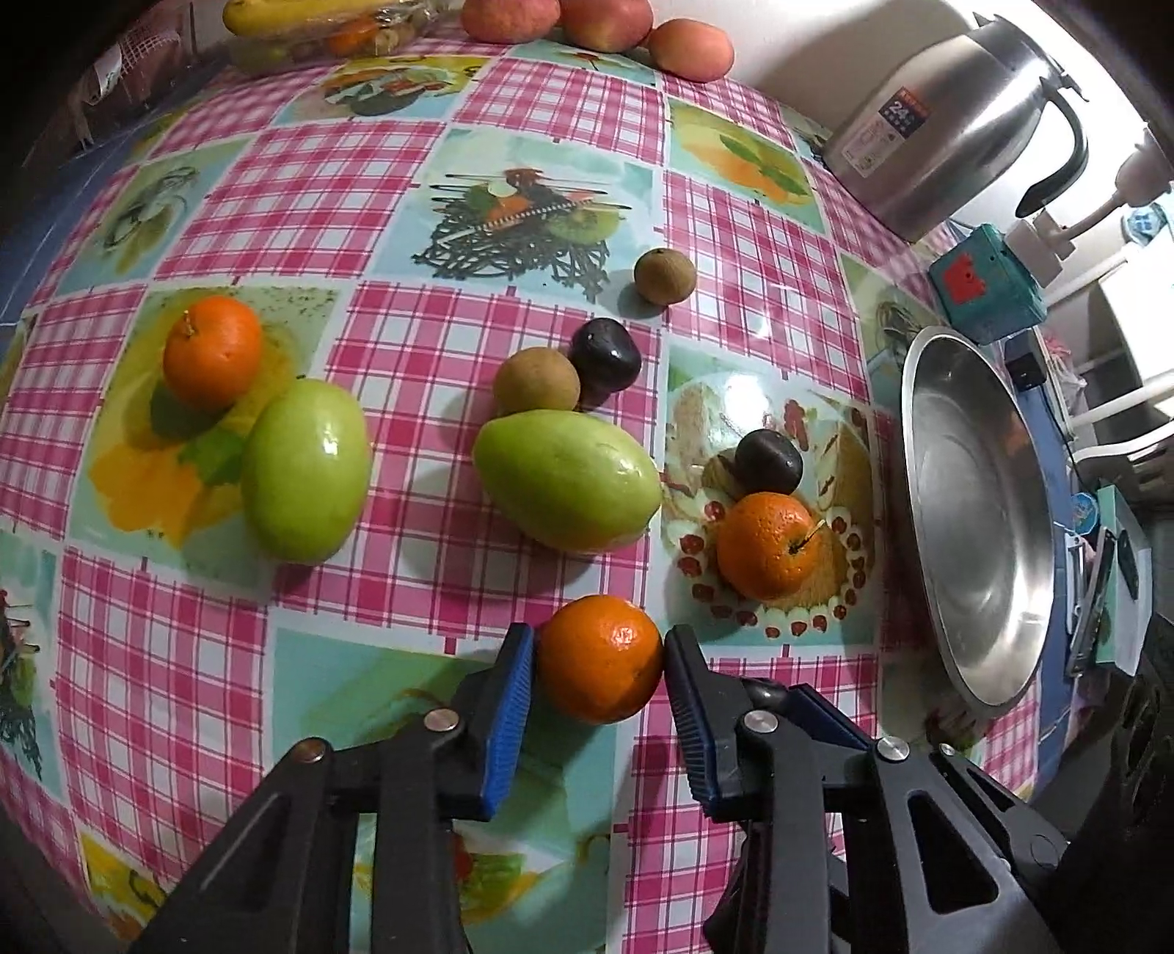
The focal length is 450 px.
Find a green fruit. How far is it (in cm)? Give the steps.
Pixel: (577, 485)
Edge pixels: (476, 440), (651, 516)
Apparent size = √((651 − 476)² + (516 − 440)²) = 191 px
Actual size ≈ 5.1 cm
Distance = focal length × actual size ÷ apparent size = 450 × 5.1 ÷ 191 = 12.0 cm
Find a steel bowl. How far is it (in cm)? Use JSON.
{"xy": [976, 494], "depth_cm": 21.9}
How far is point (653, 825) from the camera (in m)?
0.12
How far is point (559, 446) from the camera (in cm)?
11.1
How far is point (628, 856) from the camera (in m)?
0.12
